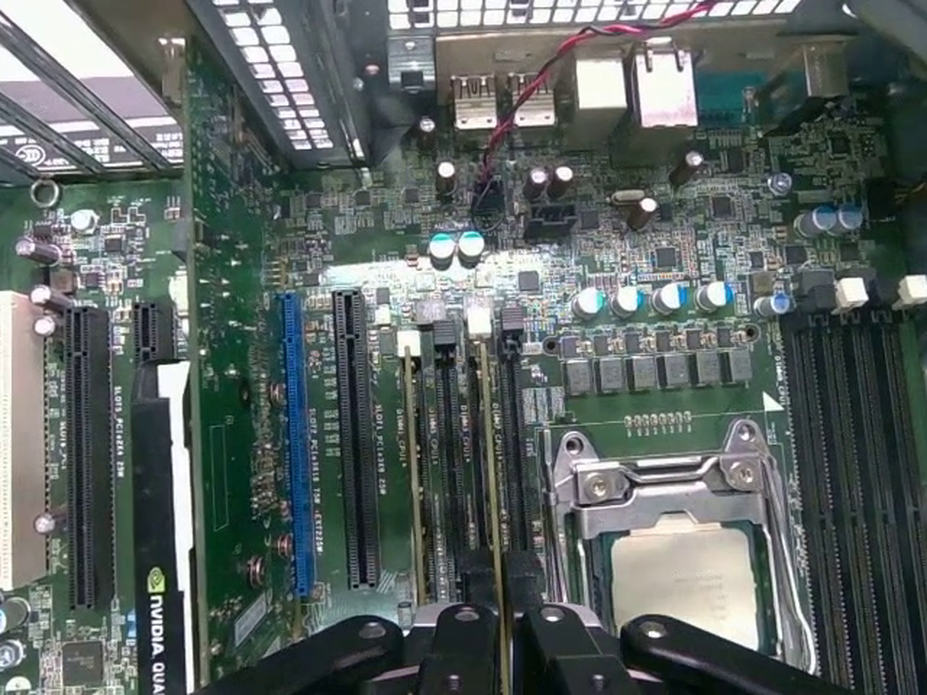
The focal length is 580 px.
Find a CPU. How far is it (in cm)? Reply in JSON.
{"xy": [681, 578], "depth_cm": 17.3}
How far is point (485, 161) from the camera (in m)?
0.164
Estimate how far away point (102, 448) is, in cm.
17.5
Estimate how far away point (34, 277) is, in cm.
17.9
